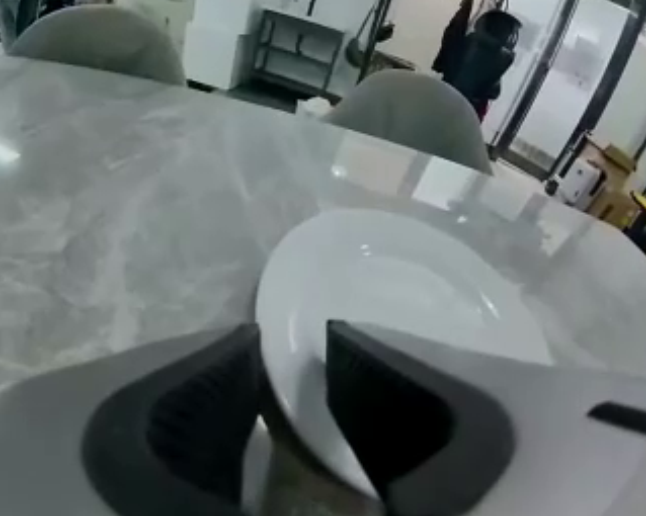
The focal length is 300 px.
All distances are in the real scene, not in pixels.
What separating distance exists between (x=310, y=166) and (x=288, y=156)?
0.019 metres

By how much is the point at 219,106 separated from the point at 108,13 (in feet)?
0.697

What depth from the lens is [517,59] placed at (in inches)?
89.99

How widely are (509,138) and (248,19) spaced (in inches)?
109.43

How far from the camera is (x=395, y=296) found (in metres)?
0.157

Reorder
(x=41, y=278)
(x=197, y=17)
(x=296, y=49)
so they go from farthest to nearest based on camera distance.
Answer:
(x=296, y=49), (x=197, y=17), (x=41, y=278)

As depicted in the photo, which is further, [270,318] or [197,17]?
[197,17]

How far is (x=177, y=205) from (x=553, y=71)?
11.874ft

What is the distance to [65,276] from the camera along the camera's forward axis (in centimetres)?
10.4

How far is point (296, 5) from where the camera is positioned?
197.0 cm

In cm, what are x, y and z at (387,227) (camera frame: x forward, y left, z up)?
(18.1, -3.8, 1.7)

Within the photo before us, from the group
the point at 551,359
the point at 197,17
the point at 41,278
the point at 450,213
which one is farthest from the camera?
the point at 197,17

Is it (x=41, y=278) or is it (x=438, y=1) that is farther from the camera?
(x=438, y=1)

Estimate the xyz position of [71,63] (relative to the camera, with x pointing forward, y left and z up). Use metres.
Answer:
(0.250, 0.312, 0.223)

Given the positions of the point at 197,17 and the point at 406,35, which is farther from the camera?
the point at 406,35

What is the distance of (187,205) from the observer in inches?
6.14

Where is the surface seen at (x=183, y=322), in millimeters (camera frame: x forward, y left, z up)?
(115, 53, -27)

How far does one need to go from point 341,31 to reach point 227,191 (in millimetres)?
2577

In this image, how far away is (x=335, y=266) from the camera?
152mm

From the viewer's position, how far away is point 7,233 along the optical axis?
100 millimetres

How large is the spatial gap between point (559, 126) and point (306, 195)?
3721 mm

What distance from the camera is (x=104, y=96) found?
204 millimetres

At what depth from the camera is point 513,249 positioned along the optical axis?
23.8 centimetres
